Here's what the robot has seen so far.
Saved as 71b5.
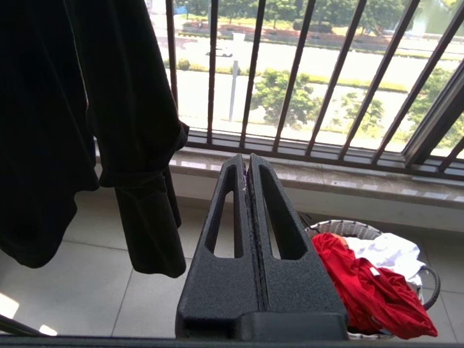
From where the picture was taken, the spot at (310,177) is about 1.242 meters away.
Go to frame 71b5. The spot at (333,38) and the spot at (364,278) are 0.680 meters apart.
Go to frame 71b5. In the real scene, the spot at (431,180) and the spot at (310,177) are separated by 0.486 meters, point to point.
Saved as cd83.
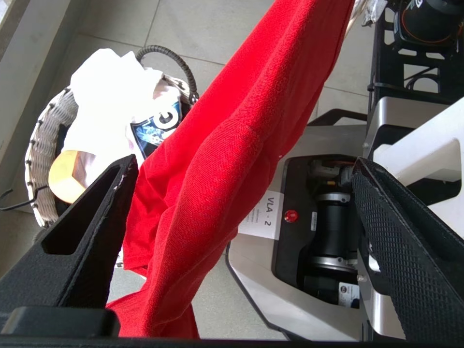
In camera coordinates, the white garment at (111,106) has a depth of 0.579 meters.
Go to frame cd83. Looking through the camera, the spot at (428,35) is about 0.548 meters away.
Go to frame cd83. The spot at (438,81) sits 0.566 meters from the camera.
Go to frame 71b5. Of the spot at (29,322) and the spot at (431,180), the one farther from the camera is the spot at (431,180).
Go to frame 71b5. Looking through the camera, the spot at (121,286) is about 1.174 meters away.
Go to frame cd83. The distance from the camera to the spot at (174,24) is 1.081 meters.
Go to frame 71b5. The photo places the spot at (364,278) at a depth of 0.864 meters.
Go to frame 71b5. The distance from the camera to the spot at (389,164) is 1.245 meters.
